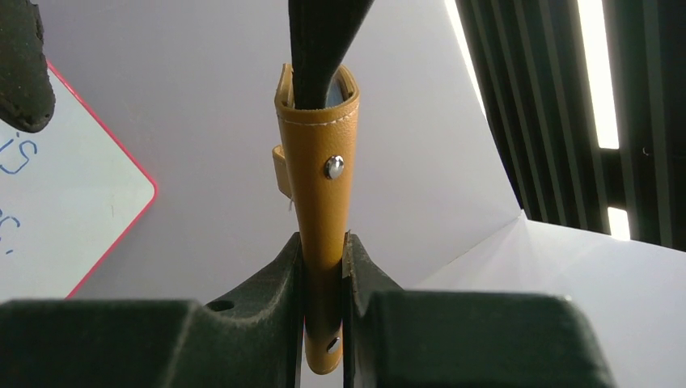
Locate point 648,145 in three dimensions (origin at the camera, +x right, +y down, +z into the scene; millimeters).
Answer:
(1662, -282, 1891)

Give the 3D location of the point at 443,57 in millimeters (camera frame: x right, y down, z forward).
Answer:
(216, -301, 752)

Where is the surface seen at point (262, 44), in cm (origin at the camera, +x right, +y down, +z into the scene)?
(-14.7, -27.8, 63.1)

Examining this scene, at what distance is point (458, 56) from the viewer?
763 millimetres

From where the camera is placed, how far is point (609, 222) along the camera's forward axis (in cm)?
231.6

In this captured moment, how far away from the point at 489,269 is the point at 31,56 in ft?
2.787

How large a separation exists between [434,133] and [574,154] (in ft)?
6.544

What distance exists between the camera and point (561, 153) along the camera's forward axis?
2.366 metres

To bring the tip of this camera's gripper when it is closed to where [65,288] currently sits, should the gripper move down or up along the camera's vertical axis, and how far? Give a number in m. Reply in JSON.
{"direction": "down", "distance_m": 0.115}

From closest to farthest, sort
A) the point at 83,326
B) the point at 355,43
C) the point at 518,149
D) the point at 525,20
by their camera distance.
the point at 83,326, the point at 355,43, the point at 525,20, the point at 518,149

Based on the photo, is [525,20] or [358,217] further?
[525,20]

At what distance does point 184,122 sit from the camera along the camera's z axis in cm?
61.9

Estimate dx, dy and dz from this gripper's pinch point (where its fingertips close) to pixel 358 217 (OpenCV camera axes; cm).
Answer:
(4.1, 2.5, 62.9)

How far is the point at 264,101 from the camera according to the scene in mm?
657

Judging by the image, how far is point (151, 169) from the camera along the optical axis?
0.616 metres

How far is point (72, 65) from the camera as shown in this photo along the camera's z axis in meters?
0.542

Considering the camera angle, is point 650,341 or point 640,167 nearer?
point 650,341

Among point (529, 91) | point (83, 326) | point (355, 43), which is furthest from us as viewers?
point (529, 91)

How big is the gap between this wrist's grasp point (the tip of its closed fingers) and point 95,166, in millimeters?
534

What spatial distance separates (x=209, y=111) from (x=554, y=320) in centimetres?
67.2

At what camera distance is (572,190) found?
243.2 centimetres

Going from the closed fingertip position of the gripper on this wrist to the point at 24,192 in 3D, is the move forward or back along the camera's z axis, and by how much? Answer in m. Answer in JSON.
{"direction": "forward", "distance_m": 0.304}

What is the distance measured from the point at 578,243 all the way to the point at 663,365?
317 mm

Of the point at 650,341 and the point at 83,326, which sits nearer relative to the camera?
the point at 83,326

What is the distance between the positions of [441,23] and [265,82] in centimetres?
38.8

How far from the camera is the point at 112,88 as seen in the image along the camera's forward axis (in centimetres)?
56.8

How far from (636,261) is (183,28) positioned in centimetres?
91.0
